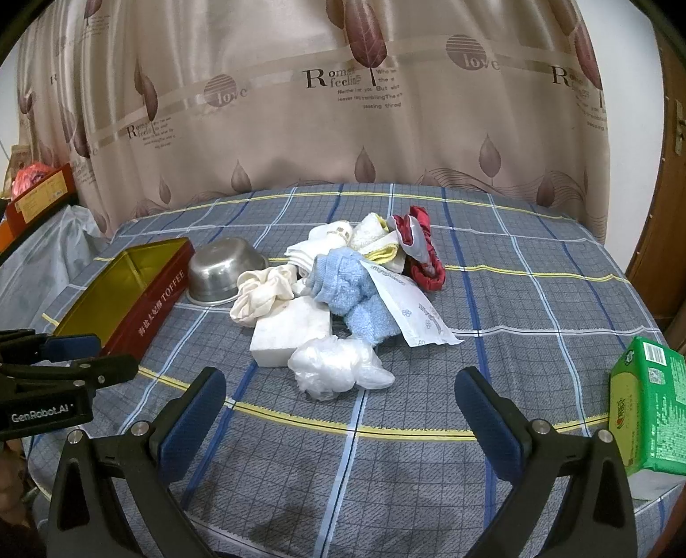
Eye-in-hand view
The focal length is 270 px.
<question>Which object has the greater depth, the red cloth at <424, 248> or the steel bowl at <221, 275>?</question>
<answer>When the red cloth at <424, 248> and the steel bowl at <221, 275> are compared by camera distance, the farther is the steel bowl.</answer>
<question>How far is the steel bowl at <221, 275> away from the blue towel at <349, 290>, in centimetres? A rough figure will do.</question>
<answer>The distance separating the steel bowl at <221, 275> and the blue towel at <349, 290> is roughly 17 centimeters.</answer>
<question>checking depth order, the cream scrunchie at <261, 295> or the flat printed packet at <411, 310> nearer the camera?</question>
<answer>For the cream scrunchie at <261, 295> versus the flat printed packet at <411, 310>, closer to the camera is the flat printed packet.</answer>
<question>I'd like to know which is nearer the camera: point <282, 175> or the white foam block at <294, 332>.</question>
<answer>Looking at point <282, 175> and the white foam block at <294, 332>, what sits nearer the lens is the white foam block at <294, 332>.</answer>
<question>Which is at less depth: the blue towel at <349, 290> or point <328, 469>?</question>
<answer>Between the blue towel at <349, 290> and point <328, 469>, the one more in the foreground is point <328, 469>.</answer>
